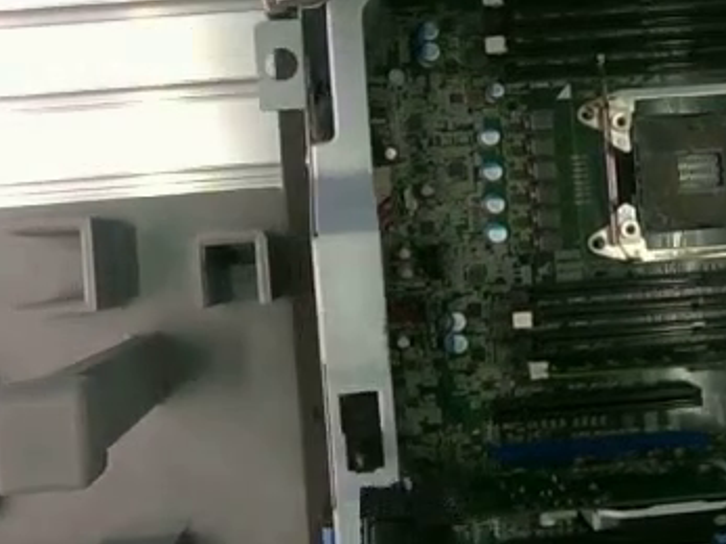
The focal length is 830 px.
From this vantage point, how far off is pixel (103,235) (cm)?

Estimated at 34 centimetres.

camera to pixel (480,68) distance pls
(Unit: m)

Somewhere near 0.35 metres.

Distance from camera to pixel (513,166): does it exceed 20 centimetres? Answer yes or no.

yes

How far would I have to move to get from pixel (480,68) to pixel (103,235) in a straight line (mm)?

Roughly 174 millimetres in a straight line.

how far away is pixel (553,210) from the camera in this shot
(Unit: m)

Somewhere near 0.35 metres.

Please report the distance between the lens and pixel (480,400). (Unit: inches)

About 14 inches.

